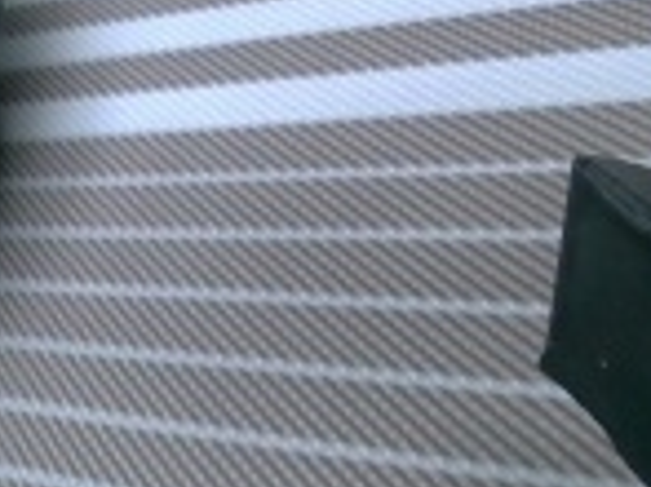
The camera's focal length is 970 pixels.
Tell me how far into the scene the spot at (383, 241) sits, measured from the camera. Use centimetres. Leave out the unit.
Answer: 17.4
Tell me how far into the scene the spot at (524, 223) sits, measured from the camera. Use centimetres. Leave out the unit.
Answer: 16.5
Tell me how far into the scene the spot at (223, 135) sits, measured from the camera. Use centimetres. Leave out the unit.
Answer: 19.9
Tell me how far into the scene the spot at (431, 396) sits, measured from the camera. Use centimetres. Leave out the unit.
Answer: 15.7
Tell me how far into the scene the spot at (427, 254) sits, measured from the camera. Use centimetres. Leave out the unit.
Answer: 16.9
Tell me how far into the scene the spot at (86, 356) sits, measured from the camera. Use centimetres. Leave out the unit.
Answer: 18.6
